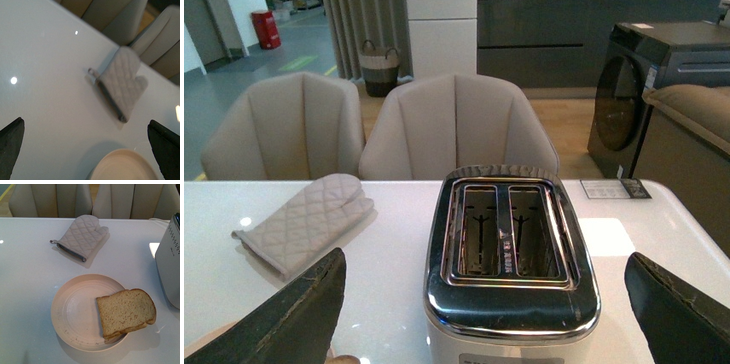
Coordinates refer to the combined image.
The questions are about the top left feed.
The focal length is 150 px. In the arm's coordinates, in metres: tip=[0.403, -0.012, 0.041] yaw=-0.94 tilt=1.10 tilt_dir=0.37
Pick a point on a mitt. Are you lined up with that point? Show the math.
Mitt: at (120, 85)
Where the gripper would land if lowered vertically: (18, 155)
Error right in the picture ≈ 0.236 m
Error up in the picture ≈ 0.197 m
Picture right, in the arm's axes = (cos(yaw), sin(yaw)) = (cos(-0.94), sin(-0.94)) = (0.590, -0.808)
Picture up, in the arm's axes = (-sin(yaw), cos(yaw)) = (0.808, 0.590)
Move = error right × picture right + error up × picture up = 0.236 × (0.590, -0.808) + 0.197 × (0.808, 0.590) = (0.298, -0.074) m
Target = tip + move = (0.403, -0.012) + (0.298, -0.074) = (0.701, -0.086) m
Distance to move = √(0.298² + (-0.074)²) = 0.307 m
Lined up (within 0.02 m)? 0.307 ≥ 0.02, so no
